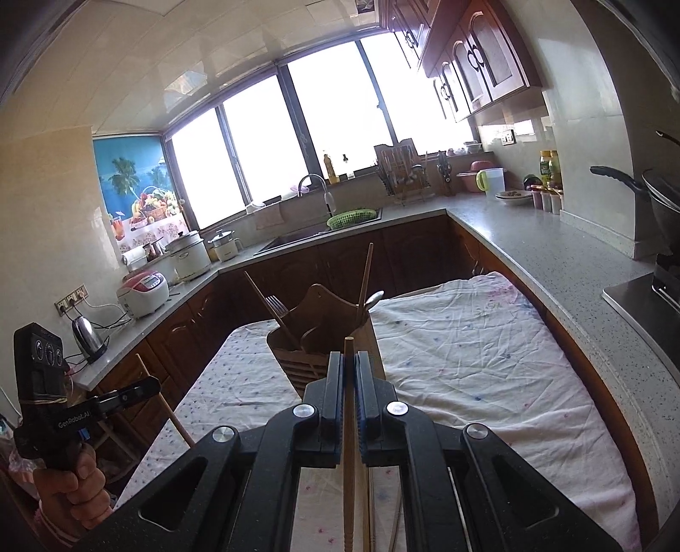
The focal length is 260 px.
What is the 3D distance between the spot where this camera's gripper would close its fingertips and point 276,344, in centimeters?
26.1

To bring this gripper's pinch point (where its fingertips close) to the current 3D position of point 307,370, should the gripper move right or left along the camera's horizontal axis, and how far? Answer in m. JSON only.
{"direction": "left", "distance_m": 0.053}

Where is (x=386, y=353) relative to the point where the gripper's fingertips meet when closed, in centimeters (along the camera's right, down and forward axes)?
(7.1, 7.4, 31.8)

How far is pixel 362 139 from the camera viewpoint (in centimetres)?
165.4

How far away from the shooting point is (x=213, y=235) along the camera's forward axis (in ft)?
6.599

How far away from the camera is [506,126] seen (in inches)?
41.56

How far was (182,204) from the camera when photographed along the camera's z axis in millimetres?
1971

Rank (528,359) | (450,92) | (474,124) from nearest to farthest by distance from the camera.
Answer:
(528,359), (450,92), (474,124)

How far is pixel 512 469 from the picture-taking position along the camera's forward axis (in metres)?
0.044

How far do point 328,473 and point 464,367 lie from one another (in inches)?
9.67

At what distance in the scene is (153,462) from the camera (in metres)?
0.342

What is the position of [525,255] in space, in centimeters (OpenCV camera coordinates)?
(41.0, -8.0, 48.9)

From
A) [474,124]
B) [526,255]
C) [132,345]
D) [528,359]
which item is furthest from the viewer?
[474,124]

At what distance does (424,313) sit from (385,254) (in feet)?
2.649

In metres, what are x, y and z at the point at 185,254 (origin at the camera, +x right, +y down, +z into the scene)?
(-1.002, -0.232, 1.413)

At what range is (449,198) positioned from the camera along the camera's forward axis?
1319mm

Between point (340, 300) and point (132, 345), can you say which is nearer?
point (340, 300)

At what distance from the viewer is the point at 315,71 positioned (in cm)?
144.3

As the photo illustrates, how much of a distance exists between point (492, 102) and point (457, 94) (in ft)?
1.430

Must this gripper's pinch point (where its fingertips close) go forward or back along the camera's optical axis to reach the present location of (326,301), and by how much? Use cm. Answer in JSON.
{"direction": "forward", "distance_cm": 22.6}

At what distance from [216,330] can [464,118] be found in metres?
1.836

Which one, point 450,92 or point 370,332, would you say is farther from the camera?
point 450,92

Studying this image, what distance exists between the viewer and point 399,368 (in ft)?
1.319

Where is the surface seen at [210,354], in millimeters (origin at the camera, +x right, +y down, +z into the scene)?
(-763, 360, 1316)

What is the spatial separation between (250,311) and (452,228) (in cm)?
127.6

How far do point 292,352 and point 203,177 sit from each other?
2224 mm
